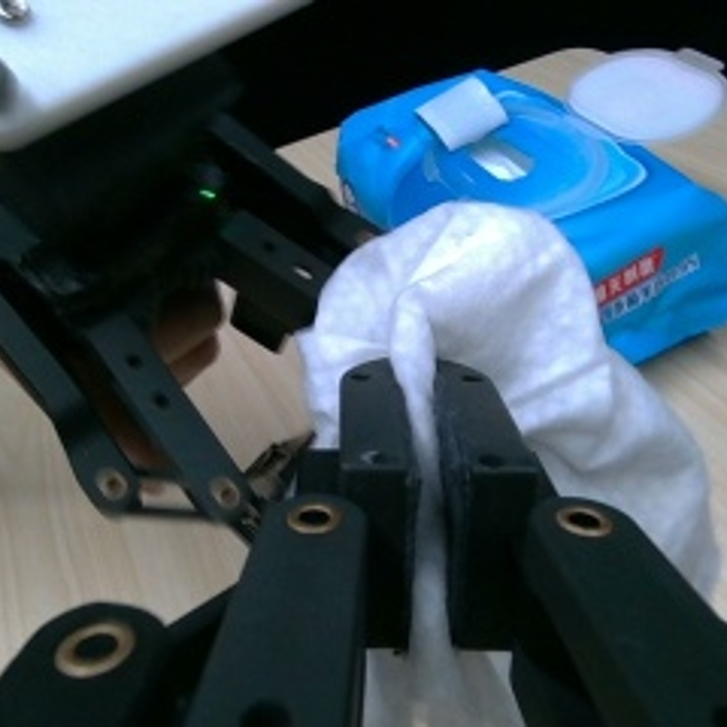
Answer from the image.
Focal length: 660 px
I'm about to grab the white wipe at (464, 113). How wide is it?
3.9 cm.
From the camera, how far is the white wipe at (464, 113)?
36.3 cm.
